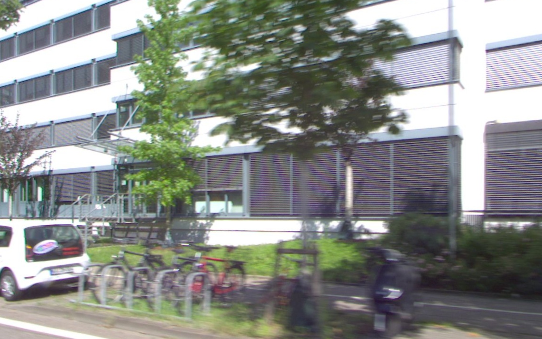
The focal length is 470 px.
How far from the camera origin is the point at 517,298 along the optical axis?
824 centimetres

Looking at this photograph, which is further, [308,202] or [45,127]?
[45,127]

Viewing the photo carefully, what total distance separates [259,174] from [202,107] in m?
12.6

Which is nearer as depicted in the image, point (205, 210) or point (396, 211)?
point (396, 211)

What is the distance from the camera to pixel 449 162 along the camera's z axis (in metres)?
16.7

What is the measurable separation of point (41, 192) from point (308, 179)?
20.5 m

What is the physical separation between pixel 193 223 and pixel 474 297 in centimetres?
1454

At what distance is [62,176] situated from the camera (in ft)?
96.7

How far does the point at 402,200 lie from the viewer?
52.7ft

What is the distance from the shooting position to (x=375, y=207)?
1651 centimetres

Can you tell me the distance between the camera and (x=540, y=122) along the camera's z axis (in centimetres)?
1523

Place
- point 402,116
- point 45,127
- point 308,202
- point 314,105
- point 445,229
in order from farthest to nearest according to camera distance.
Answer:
point 45,127
point 308,202
point 402,116
point 445,229
point 314,105

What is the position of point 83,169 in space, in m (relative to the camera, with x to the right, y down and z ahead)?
(-11.13, -0.01, 28.06)

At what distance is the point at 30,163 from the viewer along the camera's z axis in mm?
27572

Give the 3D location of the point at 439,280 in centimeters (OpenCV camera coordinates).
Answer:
(340, 215, 916)

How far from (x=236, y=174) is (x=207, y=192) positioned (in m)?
1.88

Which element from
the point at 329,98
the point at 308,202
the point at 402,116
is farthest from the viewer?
the point at 308,202

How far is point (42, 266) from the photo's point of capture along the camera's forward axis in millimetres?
9488

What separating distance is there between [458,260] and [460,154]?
750 centimetres

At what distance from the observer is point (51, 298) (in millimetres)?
8220

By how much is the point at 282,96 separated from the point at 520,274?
5.74 m

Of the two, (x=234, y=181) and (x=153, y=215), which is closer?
(x=234, y=181)

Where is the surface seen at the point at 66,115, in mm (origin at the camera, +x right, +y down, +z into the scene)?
(-12594, -3124, 29398)
